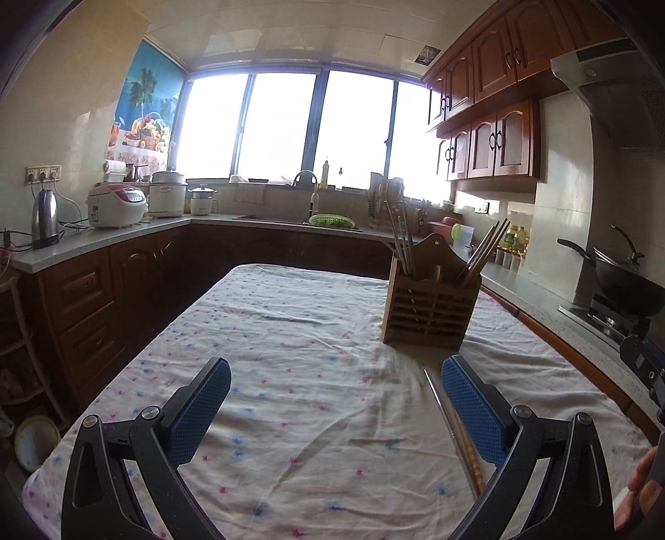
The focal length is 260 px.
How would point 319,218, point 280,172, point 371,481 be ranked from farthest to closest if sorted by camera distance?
1. point 280,172
2. point 319,218
3. point 371,481

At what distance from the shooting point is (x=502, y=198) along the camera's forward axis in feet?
4.844

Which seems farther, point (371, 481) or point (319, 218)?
point (319, 218)

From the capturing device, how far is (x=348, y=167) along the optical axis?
2074 mm

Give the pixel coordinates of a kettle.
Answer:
(45, 218)

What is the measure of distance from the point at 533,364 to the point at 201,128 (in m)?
2.768

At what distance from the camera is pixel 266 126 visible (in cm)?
188.7

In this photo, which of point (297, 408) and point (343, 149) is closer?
point (297, 408)

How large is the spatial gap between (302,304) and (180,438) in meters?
0.492

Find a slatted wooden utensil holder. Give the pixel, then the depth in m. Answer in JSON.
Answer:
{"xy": [430, 310], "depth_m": 0.414}

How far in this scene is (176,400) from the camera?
0.068 m

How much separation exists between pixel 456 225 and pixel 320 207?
1052 mm

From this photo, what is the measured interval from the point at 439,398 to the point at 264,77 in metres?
2.629

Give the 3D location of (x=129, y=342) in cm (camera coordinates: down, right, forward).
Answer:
(28.9, -100.1, 92.5)

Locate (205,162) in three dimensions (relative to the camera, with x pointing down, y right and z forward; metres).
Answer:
(-1.123, -1.207, 1.974)

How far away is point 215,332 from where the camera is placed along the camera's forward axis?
15.17 inches

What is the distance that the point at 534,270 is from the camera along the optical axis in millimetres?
919

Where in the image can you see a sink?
(291, 218)

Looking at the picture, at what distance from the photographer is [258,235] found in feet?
4.955

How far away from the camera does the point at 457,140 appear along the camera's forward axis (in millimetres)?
1596
